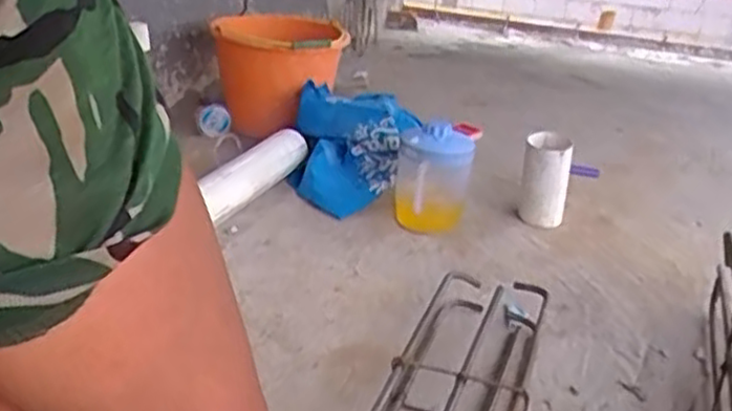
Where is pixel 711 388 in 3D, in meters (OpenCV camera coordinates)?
(0.440, 0.233, 0.976)

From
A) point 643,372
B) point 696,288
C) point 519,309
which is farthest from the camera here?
point 696,288

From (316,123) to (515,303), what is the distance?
67.3cm

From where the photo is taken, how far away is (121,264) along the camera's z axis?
0.23 m

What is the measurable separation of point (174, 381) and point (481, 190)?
1.47m

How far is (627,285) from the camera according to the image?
1233mm

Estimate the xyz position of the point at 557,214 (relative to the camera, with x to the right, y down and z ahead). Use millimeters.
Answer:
(355, 17, 1423)

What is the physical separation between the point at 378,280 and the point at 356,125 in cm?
48.1

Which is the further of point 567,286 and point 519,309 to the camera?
point 567,286

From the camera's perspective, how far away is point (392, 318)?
3.506 ft

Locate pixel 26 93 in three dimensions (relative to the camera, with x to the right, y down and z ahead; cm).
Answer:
(-9.0, -2.9, 20.2)

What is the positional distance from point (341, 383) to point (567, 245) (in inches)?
25.80

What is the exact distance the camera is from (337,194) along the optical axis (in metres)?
1.43

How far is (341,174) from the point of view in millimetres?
1501

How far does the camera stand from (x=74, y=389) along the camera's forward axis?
0.23 m

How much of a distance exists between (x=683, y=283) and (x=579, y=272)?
0.16 m

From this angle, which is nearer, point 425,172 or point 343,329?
point 343,329

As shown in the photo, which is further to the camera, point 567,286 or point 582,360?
point 567,286

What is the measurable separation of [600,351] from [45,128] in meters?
0.94

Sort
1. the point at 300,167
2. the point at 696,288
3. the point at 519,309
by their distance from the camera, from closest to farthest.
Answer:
the point at 519,309 → the point at 696,288 → the point at 300,167

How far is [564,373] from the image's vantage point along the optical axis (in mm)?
979

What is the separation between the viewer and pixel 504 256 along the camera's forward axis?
1340 mm

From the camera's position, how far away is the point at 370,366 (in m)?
0.95
